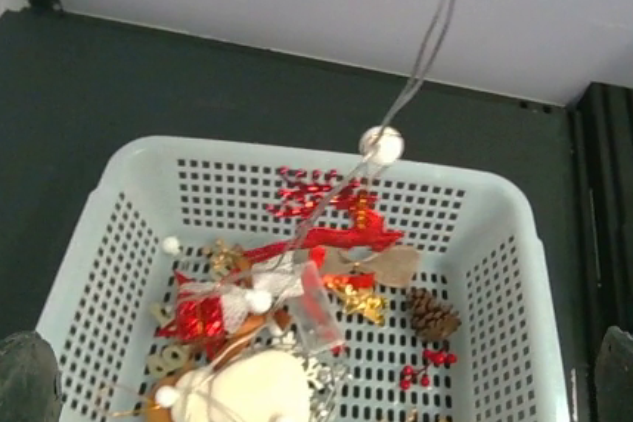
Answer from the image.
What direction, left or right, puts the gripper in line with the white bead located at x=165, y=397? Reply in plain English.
That's left.

